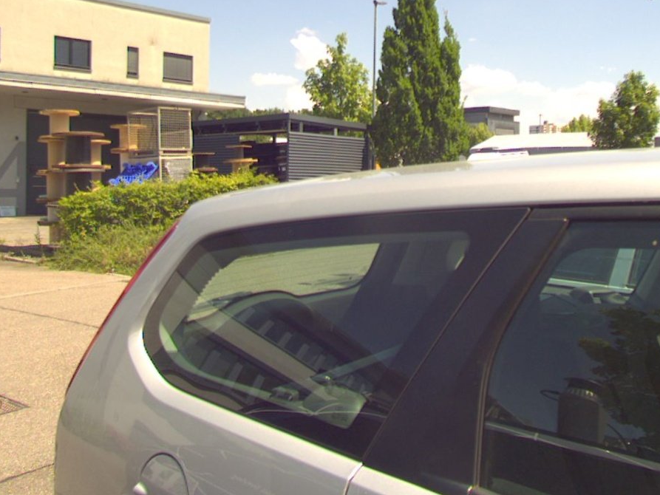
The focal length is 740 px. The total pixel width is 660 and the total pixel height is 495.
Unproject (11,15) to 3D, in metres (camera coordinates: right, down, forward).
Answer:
(-12.54, -8.81, 27.89)

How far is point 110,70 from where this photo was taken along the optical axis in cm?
3101

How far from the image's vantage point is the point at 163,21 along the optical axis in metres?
32.7

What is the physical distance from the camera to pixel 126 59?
31496 mm

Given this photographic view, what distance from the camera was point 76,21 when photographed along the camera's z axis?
2977 cm

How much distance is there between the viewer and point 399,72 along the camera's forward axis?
1041 inches

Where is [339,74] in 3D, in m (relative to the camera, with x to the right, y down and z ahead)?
(0.42, -7.65, 33.16)

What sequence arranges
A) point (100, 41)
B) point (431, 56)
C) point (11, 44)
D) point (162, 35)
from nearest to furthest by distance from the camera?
point (431, 56)
point (11, 44)
point (100, 41)
point (162, 35)

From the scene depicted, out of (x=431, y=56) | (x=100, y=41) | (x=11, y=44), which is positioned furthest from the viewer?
(x=100, y=41)

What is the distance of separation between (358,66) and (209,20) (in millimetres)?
7491

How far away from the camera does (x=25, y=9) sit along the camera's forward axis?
2825cm

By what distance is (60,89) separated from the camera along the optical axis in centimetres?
2652

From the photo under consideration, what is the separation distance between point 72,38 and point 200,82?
657cm

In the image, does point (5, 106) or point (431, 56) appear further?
point (5, 106)

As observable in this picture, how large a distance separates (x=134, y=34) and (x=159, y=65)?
175 cm

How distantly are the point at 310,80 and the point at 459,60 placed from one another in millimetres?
9770

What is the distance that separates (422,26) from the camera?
26.4 meters

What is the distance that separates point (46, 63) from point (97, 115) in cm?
295

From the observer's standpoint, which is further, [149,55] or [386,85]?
[149,55]

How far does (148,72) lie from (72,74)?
3.64 m

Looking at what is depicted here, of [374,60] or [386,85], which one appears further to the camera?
[374,60]

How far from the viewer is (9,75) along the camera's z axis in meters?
25.1

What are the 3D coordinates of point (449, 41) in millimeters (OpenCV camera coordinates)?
(4318, -7256, 26273)
